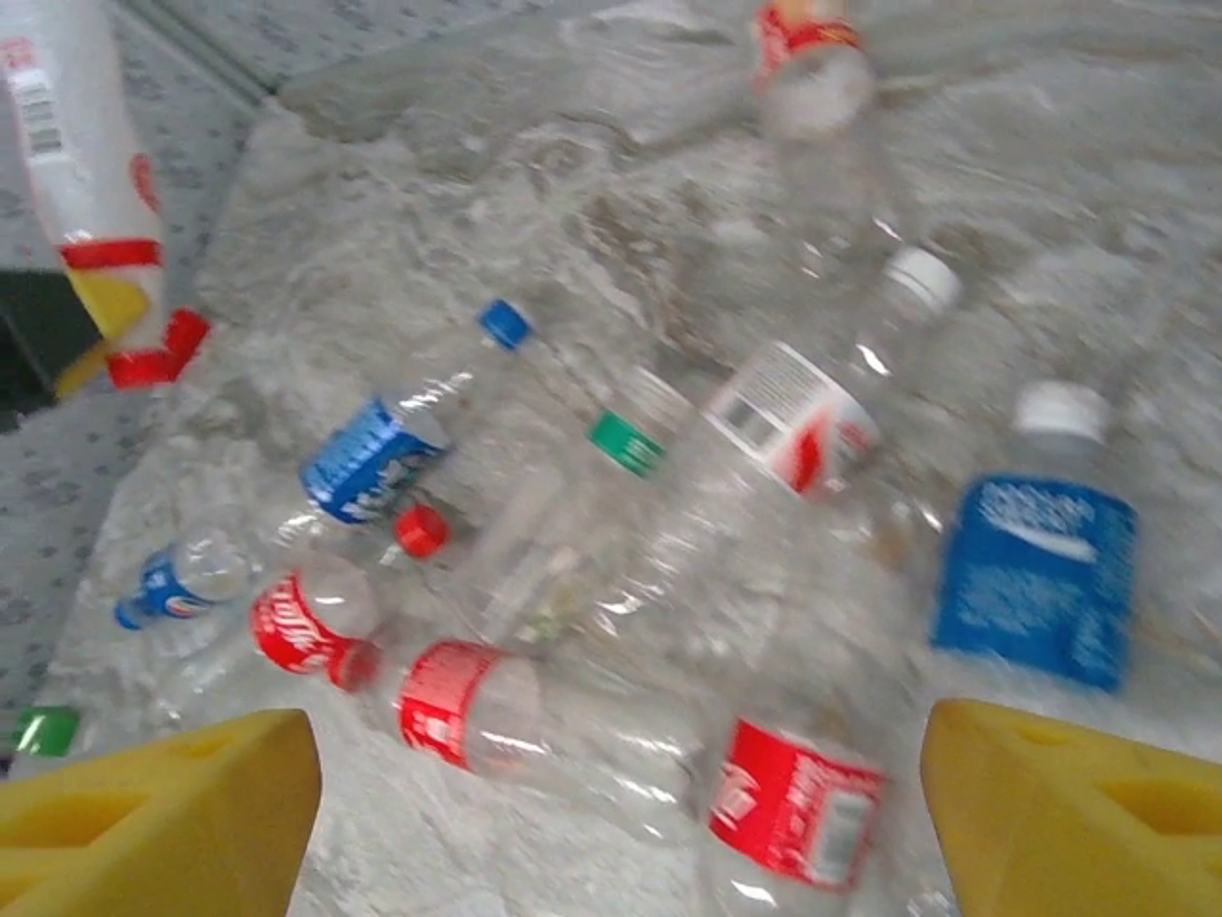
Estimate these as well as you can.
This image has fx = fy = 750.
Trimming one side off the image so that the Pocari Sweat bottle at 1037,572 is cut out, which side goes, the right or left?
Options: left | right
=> right
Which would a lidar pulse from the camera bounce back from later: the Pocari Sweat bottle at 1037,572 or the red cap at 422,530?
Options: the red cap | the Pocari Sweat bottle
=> the red cap
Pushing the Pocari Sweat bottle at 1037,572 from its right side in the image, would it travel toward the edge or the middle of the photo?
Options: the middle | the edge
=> the middle
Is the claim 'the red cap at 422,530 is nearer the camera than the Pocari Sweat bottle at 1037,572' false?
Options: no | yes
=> yes
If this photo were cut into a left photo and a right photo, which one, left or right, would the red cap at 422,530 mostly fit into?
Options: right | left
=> left
